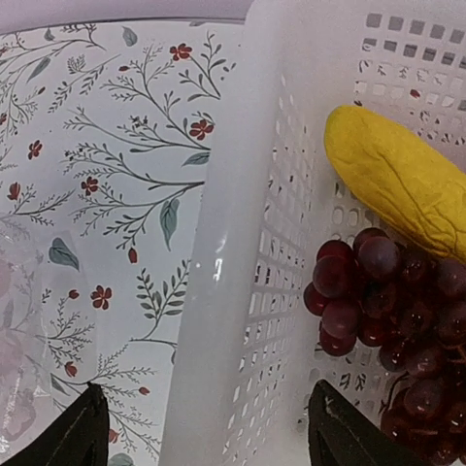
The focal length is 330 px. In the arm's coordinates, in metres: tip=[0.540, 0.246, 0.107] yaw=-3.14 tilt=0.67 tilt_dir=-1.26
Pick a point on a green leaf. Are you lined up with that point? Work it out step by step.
Green leaf: at (168, 216)
Spot straight below the gripper: (207, 400)
Error right in the image ≈ -0.047 m
Error up in the image ≈ 0.085 m
Image right, in the arm's axes = (cos(yaw), sin(yaw)) = (cos(-3.14), sin(-3.14)) = (-1.000, -0.002)
Image up, in the arm's axes = (-sin(yaw), cos(yaw)) = (0.002, -1.000)
Move = error right × image right + error up × image up = -0.047 × (-1.000, -0.002) + 0.085 × (0.002, -1.000) = (0.047, -0.085) m
New position = tip + move = (0.540, 0.246) + (0.047, -0.085) = (0.587, 0.161) m
Distance to move = √(0.047² + (-0.085)²) = 0.097 m
Lined up (within 0.02 m)? 0.097 ≥ 0.02, so no
